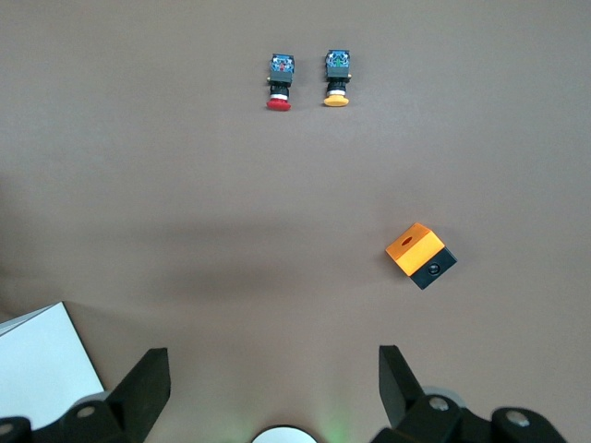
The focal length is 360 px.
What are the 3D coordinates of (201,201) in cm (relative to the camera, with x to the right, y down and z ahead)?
(-16.3, -3.6, 60.8)

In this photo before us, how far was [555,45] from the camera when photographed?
0.549 meters

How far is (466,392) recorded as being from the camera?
0.660m

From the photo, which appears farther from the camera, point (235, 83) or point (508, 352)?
point (508, 352)

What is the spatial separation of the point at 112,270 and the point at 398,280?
1.662ft

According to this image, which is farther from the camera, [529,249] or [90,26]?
[529,249]

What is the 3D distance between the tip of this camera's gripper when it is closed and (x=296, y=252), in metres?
0.456

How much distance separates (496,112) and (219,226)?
492 millimetres

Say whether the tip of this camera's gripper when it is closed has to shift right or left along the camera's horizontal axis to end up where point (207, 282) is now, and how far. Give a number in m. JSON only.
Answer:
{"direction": "left", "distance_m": 0.149}

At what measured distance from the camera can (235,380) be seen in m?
0.667

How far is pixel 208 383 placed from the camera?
2.195 ft

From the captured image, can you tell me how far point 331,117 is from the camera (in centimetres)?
57.8

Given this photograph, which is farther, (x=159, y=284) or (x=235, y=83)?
(x=159, y=284)

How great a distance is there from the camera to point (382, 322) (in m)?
0.639

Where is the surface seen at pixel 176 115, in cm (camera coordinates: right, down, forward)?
(-19.8, -17.6, 58.3)

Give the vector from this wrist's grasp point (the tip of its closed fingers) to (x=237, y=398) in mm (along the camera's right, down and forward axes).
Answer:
(-103, 273, 510)

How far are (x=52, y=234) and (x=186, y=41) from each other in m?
0.406

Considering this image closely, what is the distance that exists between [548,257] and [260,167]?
517 mm

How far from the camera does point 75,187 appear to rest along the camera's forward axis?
1.994 feet

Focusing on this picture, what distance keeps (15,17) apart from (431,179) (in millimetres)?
714

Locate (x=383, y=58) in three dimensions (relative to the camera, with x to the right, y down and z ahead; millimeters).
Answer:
(135, -259, 559)

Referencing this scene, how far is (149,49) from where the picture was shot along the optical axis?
1.855ft

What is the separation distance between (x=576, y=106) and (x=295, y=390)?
682 millimetres

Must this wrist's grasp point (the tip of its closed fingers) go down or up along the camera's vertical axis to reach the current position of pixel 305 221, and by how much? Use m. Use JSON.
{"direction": "up", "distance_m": 0.063}

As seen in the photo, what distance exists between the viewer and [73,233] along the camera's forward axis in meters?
0.622
